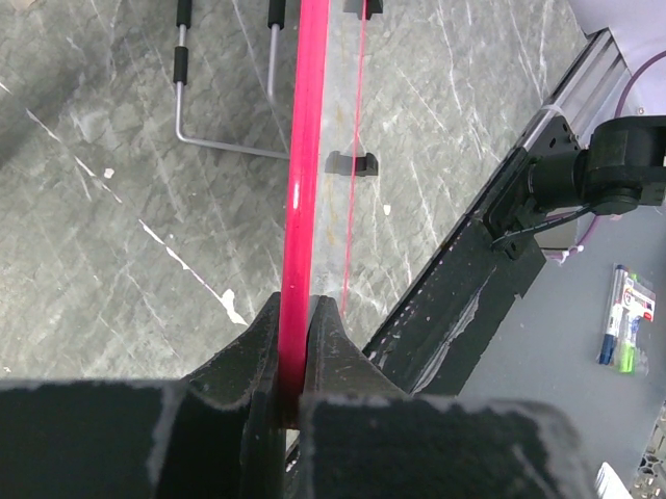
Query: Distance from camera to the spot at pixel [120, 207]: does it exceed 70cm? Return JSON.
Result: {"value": false}
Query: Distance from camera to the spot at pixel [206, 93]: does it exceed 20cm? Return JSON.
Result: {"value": true}
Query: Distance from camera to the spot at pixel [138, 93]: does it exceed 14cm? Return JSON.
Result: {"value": true}
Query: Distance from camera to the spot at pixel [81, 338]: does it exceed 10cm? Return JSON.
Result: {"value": true}
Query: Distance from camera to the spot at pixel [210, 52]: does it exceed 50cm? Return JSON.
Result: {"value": false}
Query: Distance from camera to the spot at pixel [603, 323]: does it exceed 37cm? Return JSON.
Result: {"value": true}
